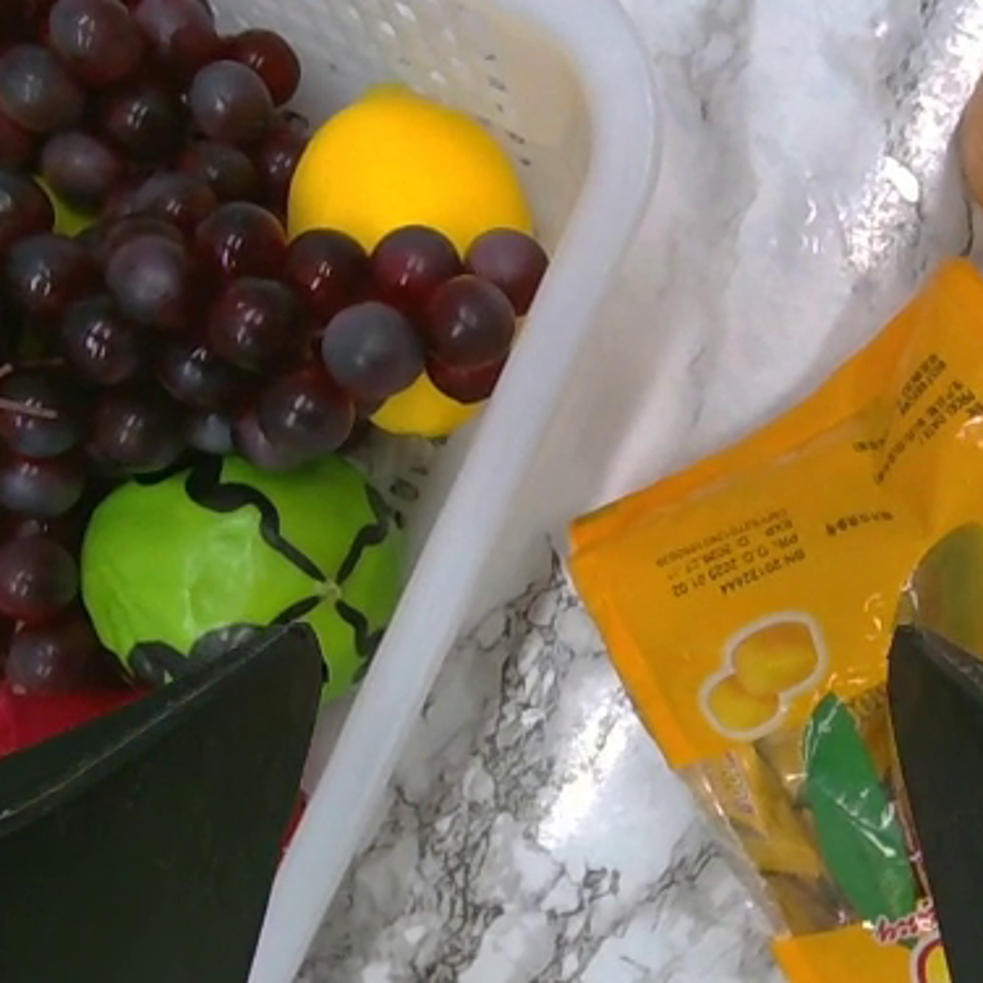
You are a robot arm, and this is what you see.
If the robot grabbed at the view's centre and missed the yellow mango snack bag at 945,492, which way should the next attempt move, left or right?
right
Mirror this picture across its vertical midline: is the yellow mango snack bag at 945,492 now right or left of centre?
left
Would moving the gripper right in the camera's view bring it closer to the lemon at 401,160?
no
